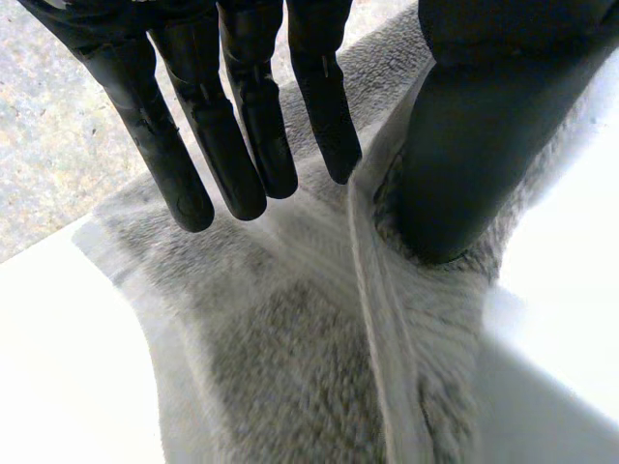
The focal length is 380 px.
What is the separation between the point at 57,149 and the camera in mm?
555

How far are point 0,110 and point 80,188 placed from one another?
0.450ft

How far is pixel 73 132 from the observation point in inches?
21.95

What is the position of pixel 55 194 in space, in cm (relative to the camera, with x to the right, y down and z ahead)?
(-38.6, -6.1, 57.0)

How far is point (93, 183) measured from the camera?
23.07 inches

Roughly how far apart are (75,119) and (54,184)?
10.2 cm

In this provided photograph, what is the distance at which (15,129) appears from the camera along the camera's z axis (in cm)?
52.8

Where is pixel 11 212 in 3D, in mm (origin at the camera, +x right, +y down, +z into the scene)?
(-440, -34, 553)

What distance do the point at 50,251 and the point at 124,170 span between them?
0.607ft

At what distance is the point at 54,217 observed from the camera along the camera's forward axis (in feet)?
1.897

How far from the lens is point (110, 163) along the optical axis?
589 mm

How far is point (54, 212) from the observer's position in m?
0.576

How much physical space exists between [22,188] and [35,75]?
161 millimetres

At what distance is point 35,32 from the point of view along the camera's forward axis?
20.02 inches

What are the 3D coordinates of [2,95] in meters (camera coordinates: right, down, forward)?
(-0.419, -0.191, 0.513)

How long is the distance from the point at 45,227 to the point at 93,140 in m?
0.153

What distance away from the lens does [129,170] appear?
0.602m
